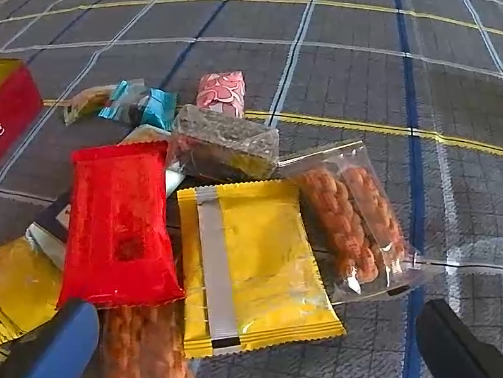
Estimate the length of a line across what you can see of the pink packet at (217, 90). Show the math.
Physical span ~ 3.5 cm
Opposite edges: (197, 87), (244, 95)
Apparent span = sqrt((244 - 197)**2 + (95 - 87)**2) = 48 px
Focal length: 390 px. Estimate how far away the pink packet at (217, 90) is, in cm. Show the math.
Depth = focal length * physical span / apparent span = 390 * 3.5 / 48 = 28.4 cm
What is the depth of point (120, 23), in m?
0.43
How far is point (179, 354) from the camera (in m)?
0.16
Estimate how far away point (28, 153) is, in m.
0.28
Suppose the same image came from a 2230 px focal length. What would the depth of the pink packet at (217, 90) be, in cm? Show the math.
Depth = focal length * physical span / apparent span = 2230 * 3.5 / 48 = 162.6 cm
